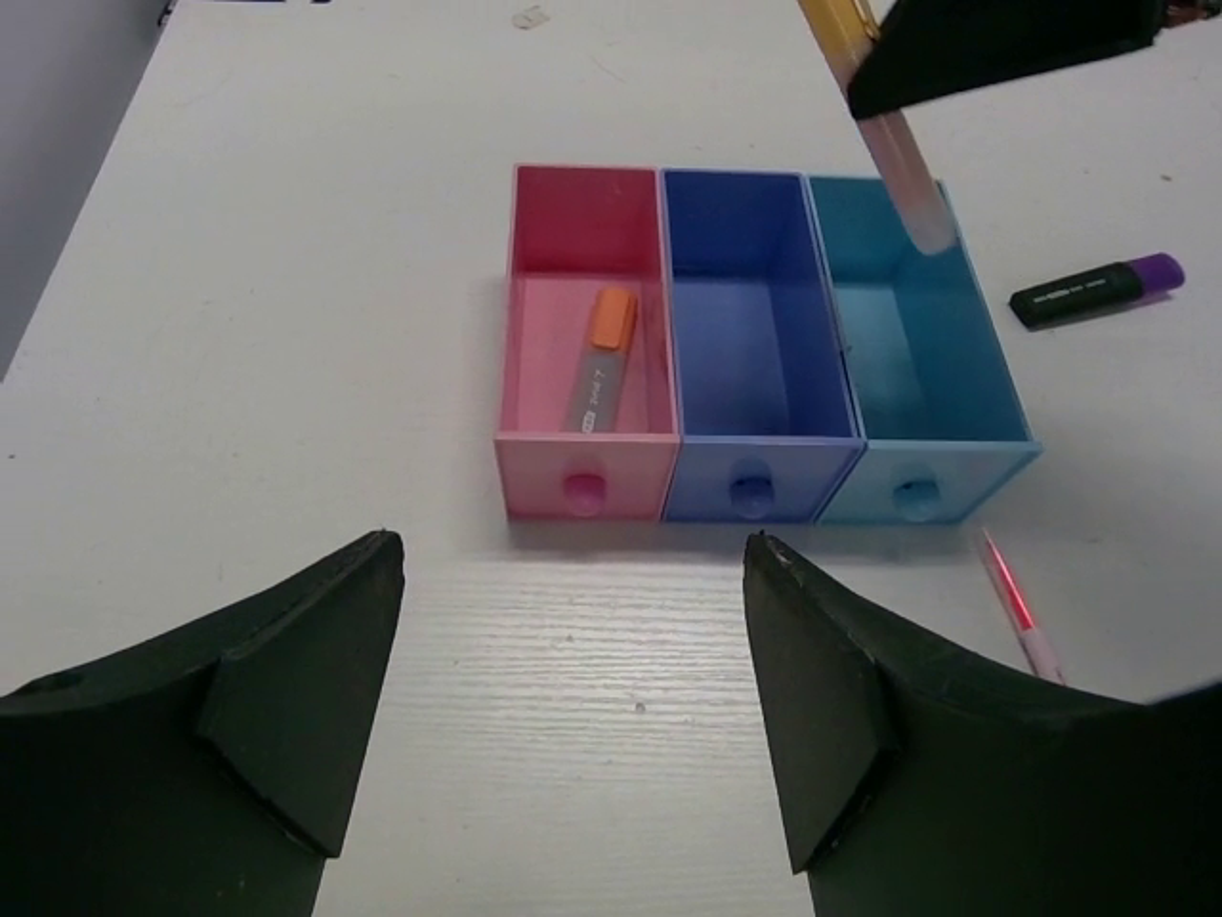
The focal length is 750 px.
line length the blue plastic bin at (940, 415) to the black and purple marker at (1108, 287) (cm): 16
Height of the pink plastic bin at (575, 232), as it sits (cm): 7
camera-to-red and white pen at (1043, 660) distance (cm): 33
